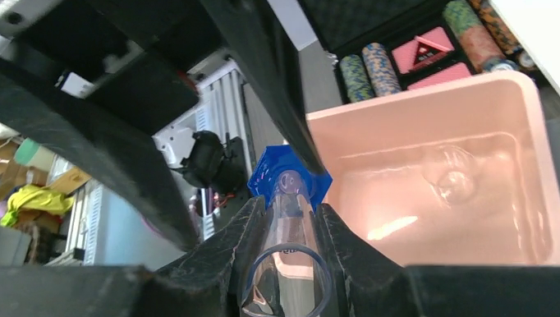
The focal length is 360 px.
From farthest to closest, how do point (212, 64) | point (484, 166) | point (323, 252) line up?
point (484, 166), point (212, 64), point (323, 252)

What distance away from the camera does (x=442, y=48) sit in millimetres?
562

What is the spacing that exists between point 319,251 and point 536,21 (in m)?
0.550

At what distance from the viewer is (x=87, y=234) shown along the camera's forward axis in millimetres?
920

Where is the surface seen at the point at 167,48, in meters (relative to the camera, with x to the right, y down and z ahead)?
(-0.054, -0.053, 0.175)

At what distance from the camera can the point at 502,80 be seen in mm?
357

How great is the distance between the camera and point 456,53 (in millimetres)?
543

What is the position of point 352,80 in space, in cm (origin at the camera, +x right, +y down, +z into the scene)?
(12.4, -13.3, 60.0)

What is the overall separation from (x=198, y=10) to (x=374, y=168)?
0.433m

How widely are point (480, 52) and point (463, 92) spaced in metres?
0.159

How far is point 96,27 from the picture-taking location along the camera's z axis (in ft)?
0.530

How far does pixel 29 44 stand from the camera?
0.508ft

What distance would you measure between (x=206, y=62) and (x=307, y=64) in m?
0.576

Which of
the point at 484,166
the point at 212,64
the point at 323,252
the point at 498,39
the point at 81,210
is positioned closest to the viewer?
the point at 323,252

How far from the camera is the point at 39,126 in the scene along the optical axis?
0.489ft

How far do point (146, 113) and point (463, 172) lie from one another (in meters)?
0.428

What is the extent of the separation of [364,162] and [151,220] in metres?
0.424

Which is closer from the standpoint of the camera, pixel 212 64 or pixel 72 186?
pixel 212 64

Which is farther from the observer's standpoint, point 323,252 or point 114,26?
point 114,26

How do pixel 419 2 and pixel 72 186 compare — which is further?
pixel 72 186

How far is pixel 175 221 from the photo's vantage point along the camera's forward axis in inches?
6.76

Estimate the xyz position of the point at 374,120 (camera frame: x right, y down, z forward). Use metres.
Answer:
(0.122, -0.049, 0.455)

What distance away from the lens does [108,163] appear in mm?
159
